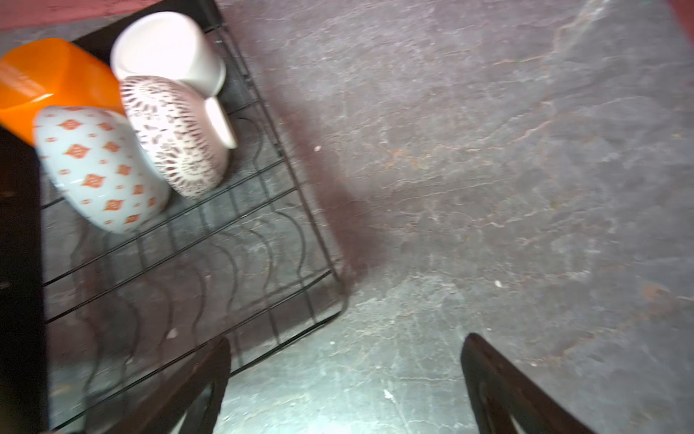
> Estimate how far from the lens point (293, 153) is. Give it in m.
about 0.298 metres
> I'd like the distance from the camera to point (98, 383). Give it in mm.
about 241 millimetres
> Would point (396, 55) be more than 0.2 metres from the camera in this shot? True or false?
true
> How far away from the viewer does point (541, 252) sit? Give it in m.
about 0.235 metres
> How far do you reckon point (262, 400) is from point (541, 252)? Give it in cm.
about 29.2 centimetres
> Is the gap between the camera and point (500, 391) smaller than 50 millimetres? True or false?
false
